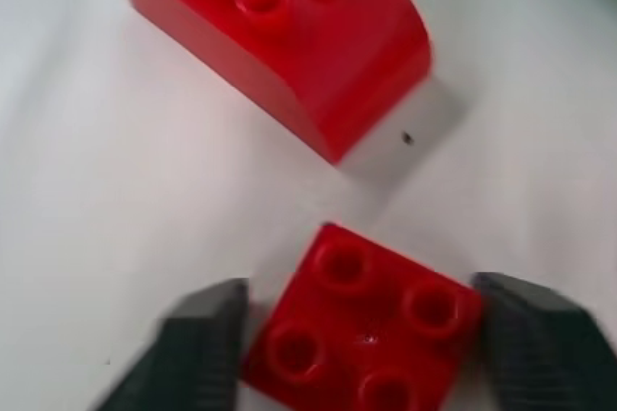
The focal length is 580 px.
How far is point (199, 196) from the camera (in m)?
0.119
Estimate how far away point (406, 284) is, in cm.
9.6
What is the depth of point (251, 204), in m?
0.118
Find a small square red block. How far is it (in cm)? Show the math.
Position in the image: (365, 343)
Endpoints: (281, 297), (451, 388)
Size in the image = √((451 − 281)² + (388 − 297)²) = 193 px
Real size ≈ 3.1 cm
Depth = focal length × real size ÷ size in the image = 580 × 3.1 ÷ 193 = 9.3 cm
